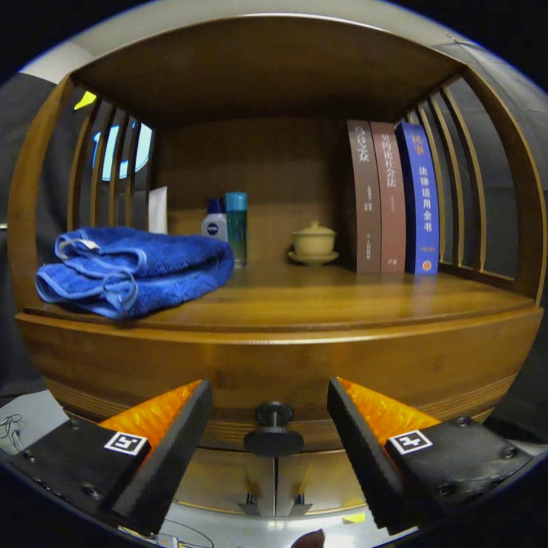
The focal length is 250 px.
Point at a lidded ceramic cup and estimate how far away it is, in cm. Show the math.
Location: (314, 243)
Opposite edges: (291, 244), (334, 241)
Apparent size = √((334 − 291)² + (244 − 241)²) = 43 px
Real size ≈ 7.0 cm
Depth = focal length × real size / apparent size = 250 × 7.0 / 43 = 40.7 cm
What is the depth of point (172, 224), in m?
0.482
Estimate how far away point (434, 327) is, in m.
0.145
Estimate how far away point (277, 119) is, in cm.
42.3
